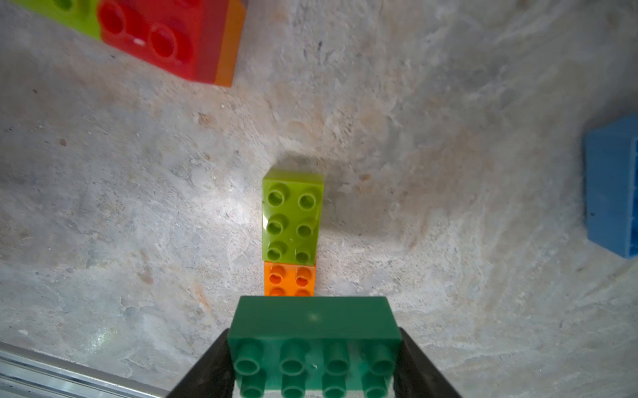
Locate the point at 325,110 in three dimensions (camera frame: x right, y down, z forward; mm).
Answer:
(9, -50, 120)

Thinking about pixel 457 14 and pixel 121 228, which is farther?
pixel 121 228

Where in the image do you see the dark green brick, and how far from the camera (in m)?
(312, 318), 0.082 m

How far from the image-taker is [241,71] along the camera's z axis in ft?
0.378

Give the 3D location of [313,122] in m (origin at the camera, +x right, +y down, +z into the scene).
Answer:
(0.002, -0.045, 0.123)

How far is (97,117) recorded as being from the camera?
0.127m

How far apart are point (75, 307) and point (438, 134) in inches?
11.65

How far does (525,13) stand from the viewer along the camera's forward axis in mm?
101

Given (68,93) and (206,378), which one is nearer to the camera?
(206,378)

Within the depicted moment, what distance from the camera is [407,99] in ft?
0.382

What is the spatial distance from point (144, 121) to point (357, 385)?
161 millimetres

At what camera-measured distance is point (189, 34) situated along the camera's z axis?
0.249 ft

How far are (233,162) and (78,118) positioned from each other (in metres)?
0.089

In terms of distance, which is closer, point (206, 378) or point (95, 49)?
point (206, 378)

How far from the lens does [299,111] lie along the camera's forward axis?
12.1cm

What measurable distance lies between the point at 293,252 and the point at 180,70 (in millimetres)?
93

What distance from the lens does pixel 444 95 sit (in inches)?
4.52

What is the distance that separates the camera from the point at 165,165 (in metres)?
0.135
